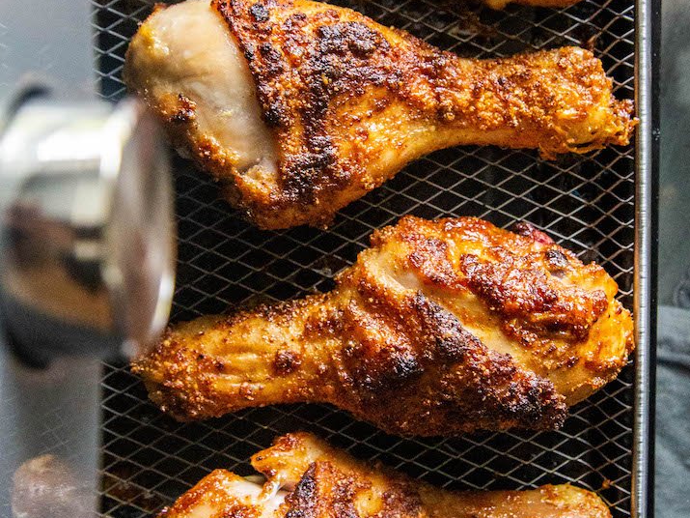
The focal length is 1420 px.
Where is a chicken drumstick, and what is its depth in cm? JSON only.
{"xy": [344, 100], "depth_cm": 35.6}
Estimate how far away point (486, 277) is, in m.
0.36
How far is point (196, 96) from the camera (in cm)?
35.1
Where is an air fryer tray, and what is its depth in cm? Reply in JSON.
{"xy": [581, 202], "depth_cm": 38.5}
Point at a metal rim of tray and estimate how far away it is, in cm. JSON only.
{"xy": [642, 149], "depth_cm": 37.2}
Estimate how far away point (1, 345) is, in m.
0.26
